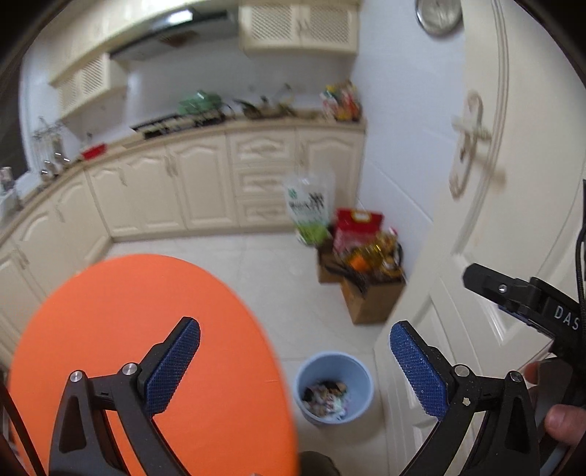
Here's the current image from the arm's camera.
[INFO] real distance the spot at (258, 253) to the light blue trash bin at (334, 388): 0.98 metres
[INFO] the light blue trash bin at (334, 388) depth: 0.82 metres
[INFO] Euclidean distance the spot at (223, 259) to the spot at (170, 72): 1.65 metres
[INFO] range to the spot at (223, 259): 1.48 metres
